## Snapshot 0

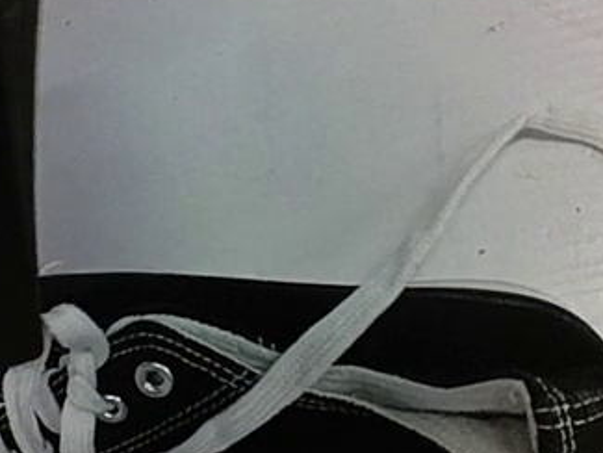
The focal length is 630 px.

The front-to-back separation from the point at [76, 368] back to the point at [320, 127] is 2.0in.
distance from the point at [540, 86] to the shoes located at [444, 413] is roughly 4.0in
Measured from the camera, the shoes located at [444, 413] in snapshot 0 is 4.9in away.
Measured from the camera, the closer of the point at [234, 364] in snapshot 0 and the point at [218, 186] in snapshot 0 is the point at [234, 364] in snapshot 0.
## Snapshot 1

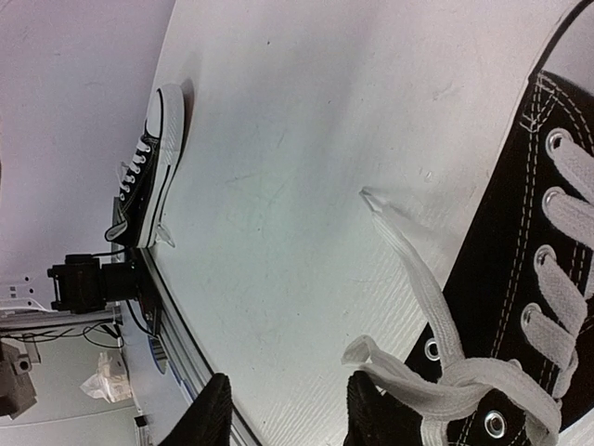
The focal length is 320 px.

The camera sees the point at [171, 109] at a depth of 12.8in.
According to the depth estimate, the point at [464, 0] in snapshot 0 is 7.3in from the camera.
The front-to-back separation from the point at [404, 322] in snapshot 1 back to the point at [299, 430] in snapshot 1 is 2.6in.
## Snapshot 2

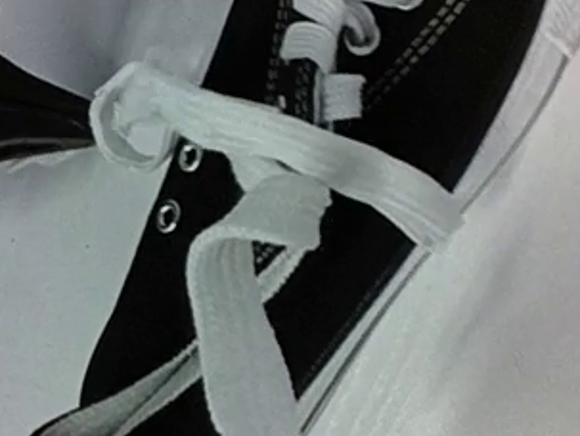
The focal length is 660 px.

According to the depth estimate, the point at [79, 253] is 9.2in from the camera.
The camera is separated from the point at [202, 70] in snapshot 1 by 12.8in.
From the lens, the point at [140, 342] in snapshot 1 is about 22.4in away.
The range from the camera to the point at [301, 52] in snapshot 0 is 7.9in.
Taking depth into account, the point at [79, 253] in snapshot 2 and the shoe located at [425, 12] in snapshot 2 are 6.0in apart.
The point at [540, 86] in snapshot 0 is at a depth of 6.8in.
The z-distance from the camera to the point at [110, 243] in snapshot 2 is 9.0in.
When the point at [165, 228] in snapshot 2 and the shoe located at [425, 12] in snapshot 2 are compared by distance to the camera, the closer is the shoe located at [425, 12] in snapshot 2.
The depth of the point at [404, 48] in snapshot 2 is 6.1in.
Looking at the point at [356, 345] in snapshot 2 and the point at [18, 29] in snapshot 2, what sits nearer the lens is the point at [356, 345] in snapshot 2.
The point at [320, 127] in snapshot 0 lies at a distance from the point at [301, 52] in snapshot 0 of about 1.1in.
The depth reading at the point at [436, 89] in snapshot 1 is 5.2in.
